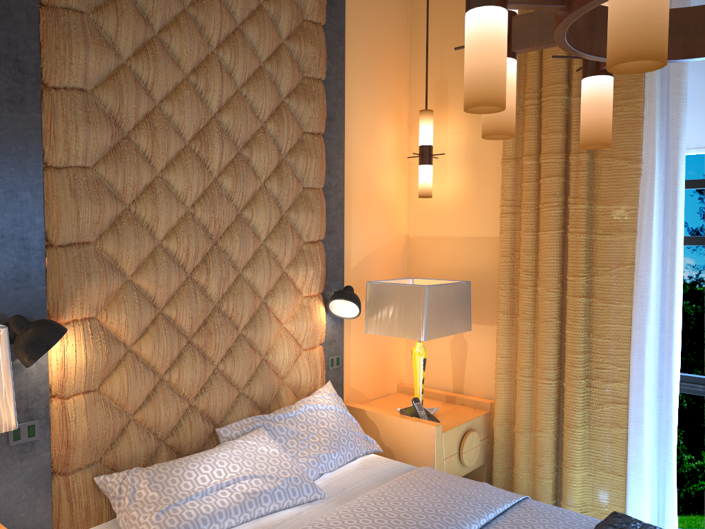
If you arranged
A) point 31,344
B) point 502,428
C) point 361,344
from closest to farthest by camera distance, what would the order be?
point 31,344, point 502,428, point 361,344

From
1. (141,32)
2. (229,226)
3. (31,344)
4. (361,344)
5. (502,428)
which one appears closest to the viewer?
(31,344)

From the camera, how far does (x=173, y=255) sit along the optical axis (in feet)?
8.81

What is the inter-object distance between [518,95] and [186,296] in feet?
6.91

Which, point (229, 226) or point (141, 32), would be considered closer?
point (141, 32)

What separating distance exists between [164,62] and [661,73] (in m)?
2.34

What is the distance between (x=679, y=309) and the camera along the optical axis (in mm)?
3025

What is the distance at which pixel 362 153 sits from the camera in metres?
3.74

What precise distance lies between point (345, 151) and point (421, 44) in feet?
3.26

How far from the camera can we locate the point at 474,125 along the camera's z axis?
12.4ft

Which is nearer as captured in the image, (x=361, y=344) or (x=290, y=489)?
(x=290, y=489)

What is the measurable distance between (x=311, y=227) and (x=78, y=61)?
1398 millimetres

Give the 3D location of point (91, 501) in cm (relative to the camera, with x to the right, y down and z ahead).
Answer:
(-103, 88, 241)

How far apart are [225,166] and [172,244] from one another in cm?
48

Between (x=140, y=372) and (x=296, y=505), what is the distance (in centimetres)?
86

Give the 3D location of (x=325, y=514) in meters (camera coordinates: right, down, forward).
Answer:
(-0.11, 0.99, 2.54)

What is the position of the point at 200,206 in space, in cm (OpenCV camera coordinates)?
(-69, -32, 276)

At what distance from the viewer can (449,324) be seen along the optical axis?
135 inches

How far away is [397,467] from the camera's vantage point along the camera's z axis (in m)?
3.07

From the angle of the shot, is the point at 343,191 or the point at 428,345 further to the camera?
the point at 428,345

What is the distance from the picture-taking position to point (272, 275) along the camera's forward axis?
309 cm

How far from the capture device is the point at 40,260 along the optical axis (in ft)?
7.44

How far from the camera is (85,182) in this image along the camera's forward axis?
7.68 feet
